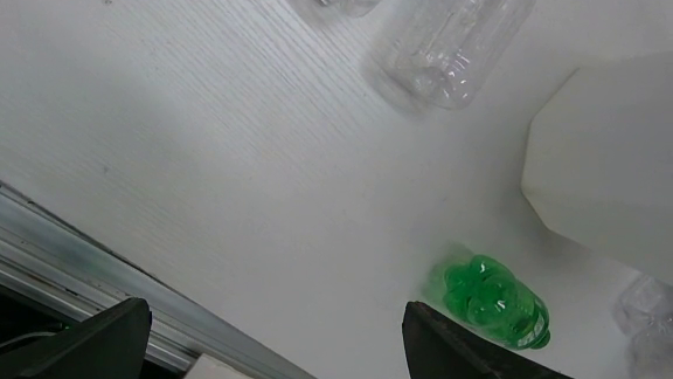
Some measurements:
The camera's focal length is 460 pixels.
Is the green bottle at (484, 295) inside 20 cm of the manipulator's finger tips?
No
